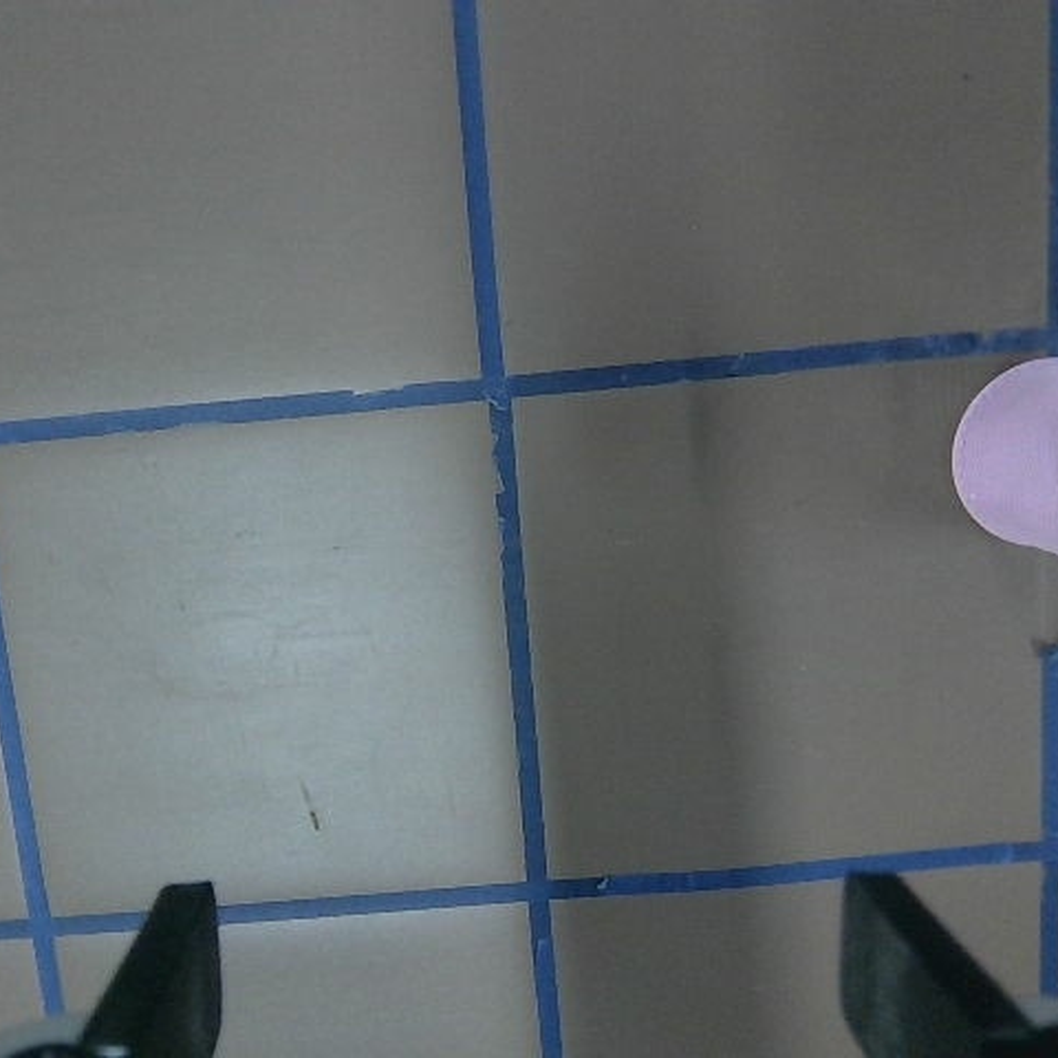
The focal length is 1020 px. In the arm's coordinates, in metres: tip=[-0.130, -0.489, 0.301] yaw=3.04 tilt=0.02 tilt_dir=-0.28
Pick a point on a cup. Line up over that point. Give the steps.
Cup: pixel (1056, 472)
Spot straight below the gripper: (489, 585)
Gap right in the picture ≈ 0.199 m
Gap up in the picture ≈ 0.051 m
Picture right, in the arm's axes = (cos(yaw), sin(yaw)) = (cos(3.04), sin(3.04)) = (-0.995, 0.101)
Picture up, in the arm's axes = (-sin(yaw), cos(yaw)) = (-0.101, -0.995)
Move = gap right × picture right + gap up × picture up = 0.199 × (-0.995, 0.101) + 0.051 × (-0.101, -0.995) = (-0.203, -0.031) m
Goal = tip + move = (-0.130, -0.489) + (-0.203, -0.031) = (-0.333, -0.520) m
Distance to move = √((-0.203)² + (-0.031)²) = 0.205 m
Lined up before moving (within 0.02 m)? 0.205 ≥ 0.02, so no
